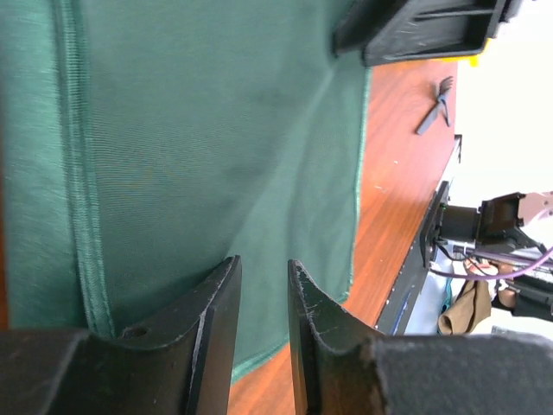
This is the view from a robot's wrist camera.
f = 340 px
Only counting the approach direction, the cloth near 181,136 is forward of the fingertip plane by 0.024 m.
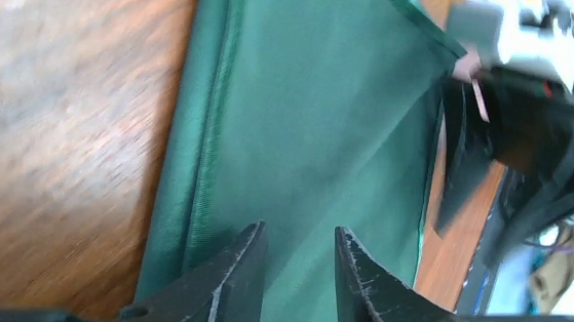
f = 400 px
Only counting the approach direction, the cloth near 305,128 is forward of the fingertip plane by 0.064 m.
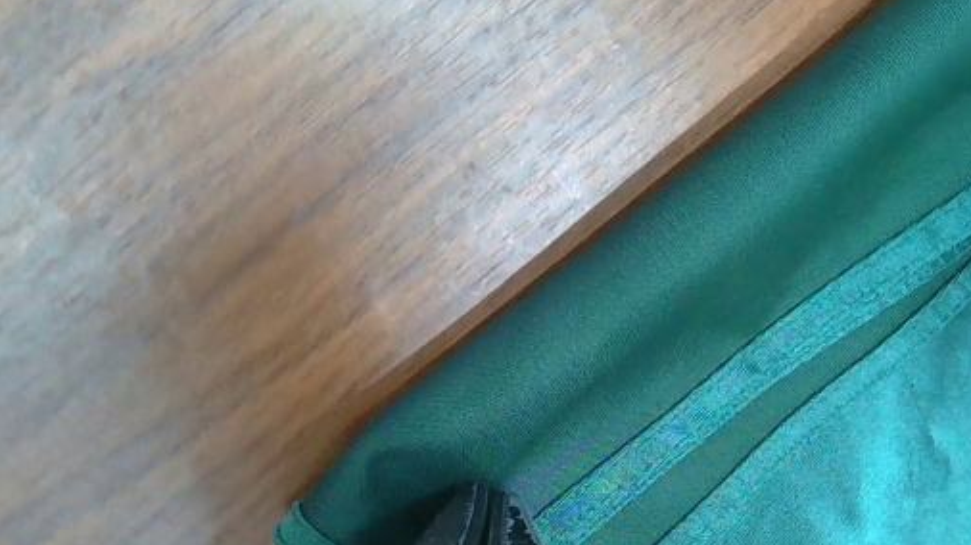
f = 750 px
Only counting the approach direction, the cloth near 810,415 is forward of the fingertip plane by 0.026 m.
